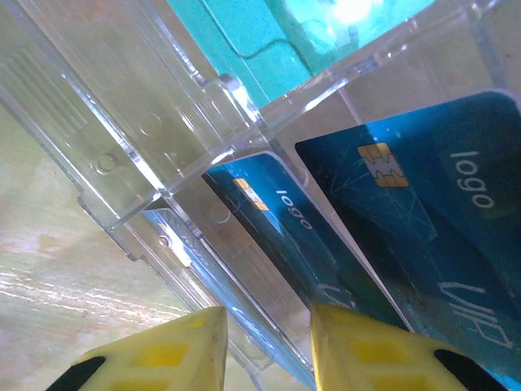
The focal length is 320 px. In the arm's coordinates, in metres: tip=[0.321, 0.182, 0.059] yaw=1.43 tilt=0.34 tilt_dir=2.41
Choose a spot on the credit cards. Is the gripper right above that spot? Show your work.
Credit cards: pixel (423, 212)
Going straight down, the gripper lands at: (246, 262)
Gap right in the picture ≈ 0.027 m
Gap up in the picture ≈ 0.036 m
Picture right, in the arm's axes = (cos(yaw), sin(yaw)) = (cos(1.43), sin(1.43)) = (0.140, 0.990)
Picture up, in the arm's axes = (-sin(yaw), cos(yaw)) = (-0.990, 0.140)
Move = gap right × picture right + gap up × picture up = 0.027 × (0.140, 0.990) + 0.036 × (-0.990, 0.140) = (-0.032, 0.032) m
Goal = tip + move = (0.321, 0.182) + (-0.032, 0.032) = (0.289, 0.214) m
Distance to move = √((-0.032)² + 0.032²) = 0.045 m
Lined up (within 0.02 m)? 0.045 ≥ 0.02, so no
